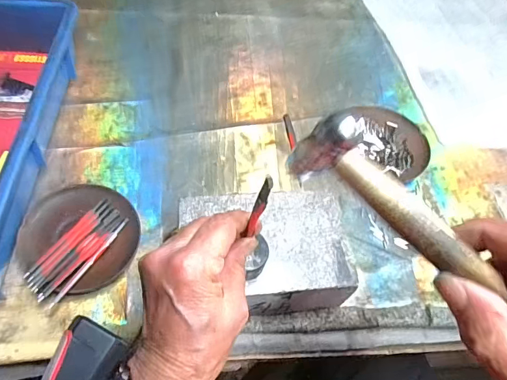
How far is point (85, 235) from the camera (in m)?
0.372
